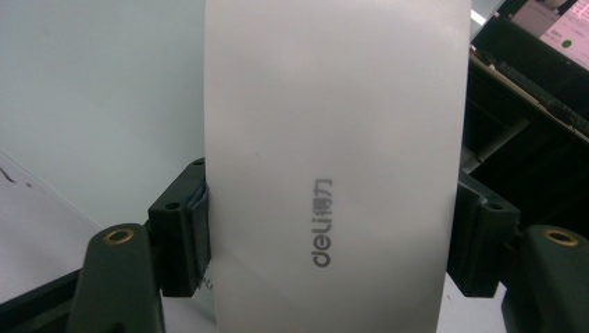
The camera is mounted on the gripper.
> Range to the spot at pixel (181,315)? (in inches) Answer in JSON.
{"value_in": 5.4}
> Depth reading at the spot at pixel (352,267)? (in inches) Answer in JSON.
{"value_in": 3.3}
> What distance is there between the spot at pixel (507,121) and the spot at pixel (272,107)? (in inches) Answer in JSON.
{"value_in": 61.6}
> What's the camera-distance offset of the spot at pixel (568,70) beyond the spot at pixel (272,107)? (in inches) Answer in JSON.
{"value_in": 44.7}
